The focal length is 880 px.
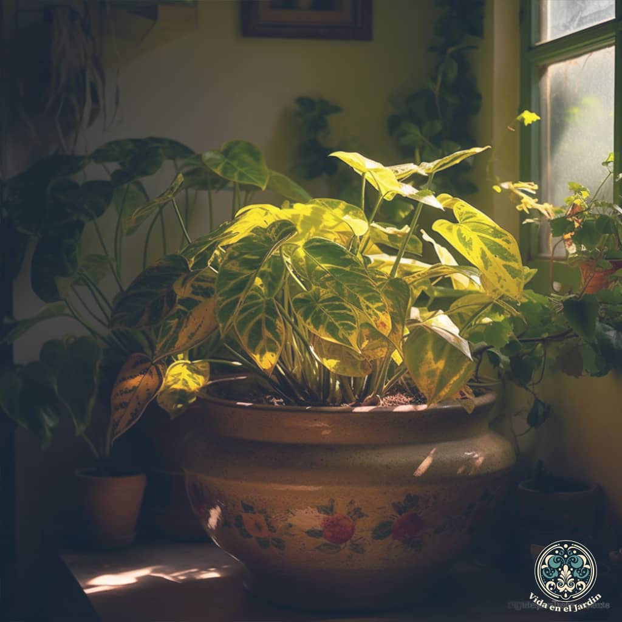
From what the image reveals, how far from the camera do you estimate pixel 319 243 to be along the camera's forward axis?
41.9 inches

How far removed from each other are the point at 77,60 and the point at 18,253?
38 centimetres

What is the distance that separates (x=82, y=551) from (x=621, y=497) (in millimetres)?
904

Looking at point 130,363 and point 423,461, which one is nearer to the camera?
point 423,461

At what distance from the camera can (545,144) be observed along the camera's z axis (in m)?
1.57

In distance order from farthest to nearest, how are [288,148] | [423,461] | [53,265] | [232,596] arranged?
[288,148]
[53,265]
[232,596]
[423,461]

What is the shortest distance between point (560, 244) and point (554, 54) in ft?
1.06

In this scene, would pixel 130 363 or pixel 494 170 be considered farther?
pixel 494 170

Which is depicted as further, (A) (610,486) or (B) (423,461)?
(A) (610,486)

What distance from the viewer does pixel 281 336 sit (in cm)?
104

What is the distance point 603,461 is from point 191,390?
628mm

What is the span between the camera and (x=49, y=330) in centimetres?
177

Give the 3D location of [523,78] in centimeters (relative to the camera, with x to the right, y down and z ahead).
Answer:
(39, -42, 160)

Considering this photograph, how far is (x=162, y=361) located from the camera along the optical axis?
1320 millimetres

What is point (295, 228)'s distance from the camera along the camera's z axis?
3.46ft

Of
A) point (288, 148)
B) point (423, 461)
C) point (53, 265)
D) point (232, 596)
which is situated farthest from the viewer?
point (288, 148)

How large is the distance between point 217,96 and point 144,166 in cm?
33

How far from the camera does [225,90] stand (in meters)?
1.83

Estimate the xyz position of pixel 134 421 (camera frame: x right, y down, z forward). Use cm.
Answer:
(-26, 16, 128)

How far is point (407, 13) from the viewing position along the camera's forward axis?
6.13 feet

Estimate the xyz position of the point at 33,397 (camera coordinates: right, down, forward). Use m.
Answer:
(-0.47, 0.15, 1.48)

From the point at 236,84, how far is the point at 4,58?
46 centimetres

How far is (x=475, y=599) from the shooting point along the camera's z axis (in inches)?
49.4
